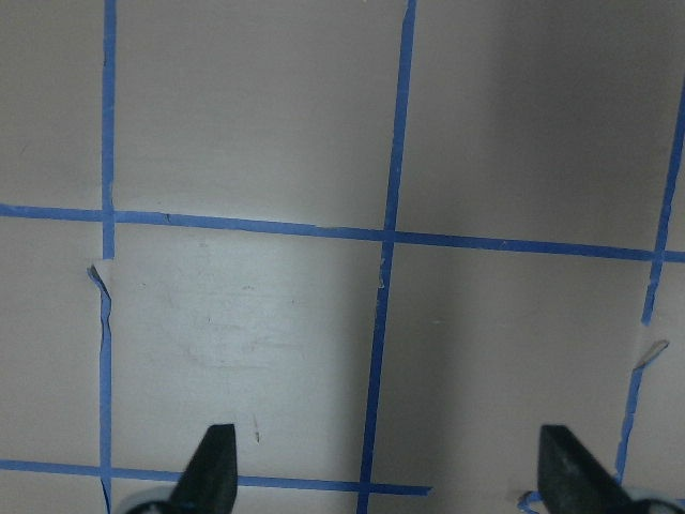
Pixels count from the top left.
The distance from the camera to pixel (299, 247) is 435 millimetres.
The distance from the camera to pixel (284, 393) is 456 millimetres.
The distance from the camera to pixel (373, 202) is 430 millimetres.
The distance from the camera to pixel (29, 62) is 406 millimetres.
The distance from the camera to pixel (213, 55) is 408 millimetres.
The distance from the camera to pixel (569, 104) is 420 millimetres.
